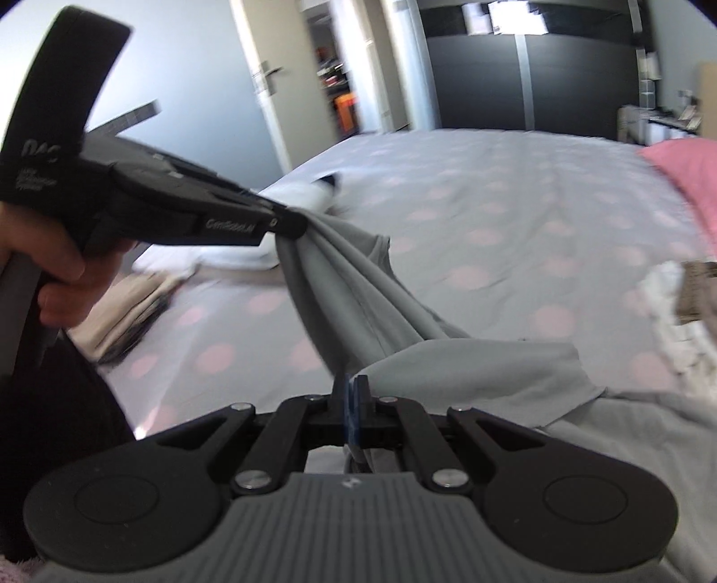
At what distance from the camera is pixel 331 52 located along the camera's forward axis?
360.2 centimetres

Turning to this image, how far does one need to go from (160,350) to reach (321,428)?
0.632m

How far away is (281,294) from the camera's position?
63.4 centimetres

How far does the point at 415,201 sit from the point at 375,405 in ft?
2.696

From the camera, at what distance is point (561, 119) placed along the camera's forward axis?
1.787m

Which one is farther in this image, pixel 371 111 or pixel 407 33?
pixel 371 111

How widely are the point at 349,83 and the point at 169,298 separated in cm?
374.1

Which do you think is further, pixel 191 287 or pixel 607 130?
pixel 607 130

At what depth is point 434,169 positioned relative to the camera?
3.343 ft

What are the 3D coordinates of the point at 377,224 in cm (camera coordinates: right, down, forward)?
(5.7, -18.2, 78.7)

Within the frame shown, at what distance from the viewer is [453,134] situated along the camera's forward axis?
1371 mm

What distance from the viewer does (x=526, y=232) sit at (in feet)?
2.075

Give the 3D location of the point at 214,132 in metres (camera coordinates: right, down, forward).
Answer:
(-0.848, -1.030, 1.765)

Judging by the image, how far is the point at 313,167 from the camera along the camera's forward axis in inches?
52.61

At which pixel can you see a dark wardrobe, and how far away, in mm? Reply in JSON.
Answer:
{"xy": [516, 81], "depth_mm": 1795}

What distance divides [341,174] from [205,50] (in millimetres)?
1393

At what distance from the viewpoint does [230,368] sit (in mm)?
510

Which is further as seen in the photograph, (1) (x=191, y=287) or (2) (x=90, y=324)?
(1) (x=191, y=287)
